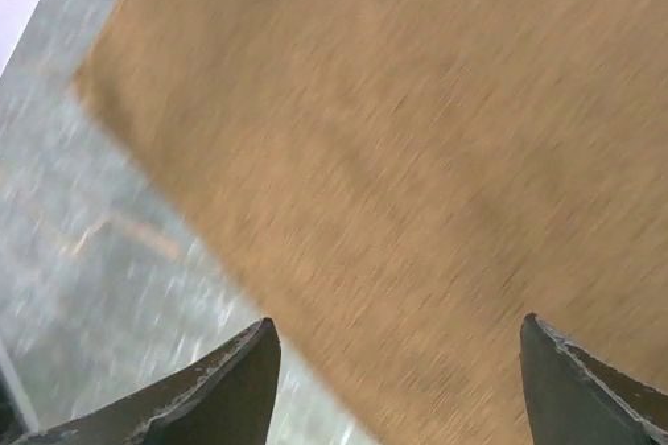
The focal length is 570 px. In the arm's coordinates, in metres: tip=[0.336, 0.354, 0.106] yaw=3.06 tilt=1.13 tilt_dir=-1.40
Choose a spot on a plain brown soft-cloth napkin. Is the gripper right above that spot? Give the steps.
Plain brown soft-cloth napkin: pixel (619, 140)
Spot straight below the gripper: (510, 345)
Error right in the image ~ 0.049 m
Error up in the image ~ 0.077 m
Image right, in the arm's axes = (cos(yaw), sin(yaw)) = (cos(3.06), sin(3.06)) = (-0.997, 0.082)
Image up, in the arm's axes = (-sin(yaw), cos(yaw)) = (-0.082, -0.997)
Move = error right * image right + error up * image up = 0.049 * (-0.997, 0.082) + 0.077 * (-0.082, -0.997) = (-0.055, -0.073) m
Goal = tip + move = (0.336, 0.354) + (-0.055, -0.073) = (0.281, 0.281) m
Distance to move = sqrt((-0.055)**2 + (-0.073)**2) = 0.091 m
Lined up (within 0.02 m)? 0.091 >= 0.02, so no
